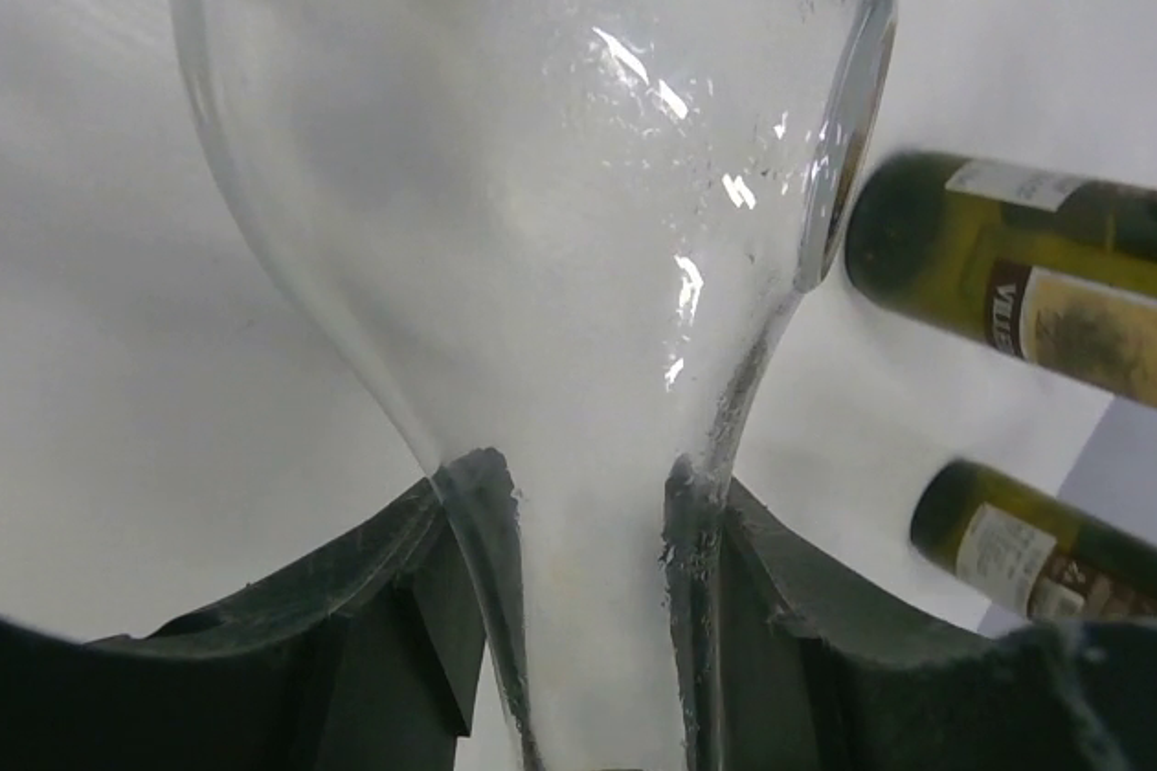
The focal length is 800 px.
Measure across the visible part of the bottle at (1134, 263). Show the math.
Real size ≈ 7.1 cm
Opposite edges: (1109, 392), (1148, 192)
Size in pixels = √((1148 - 1109)² + (392 - 192)²) = 204 px
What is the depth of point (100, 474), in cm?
20.0
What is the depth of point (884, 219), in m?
0.34
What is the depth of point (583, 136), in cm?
16.6
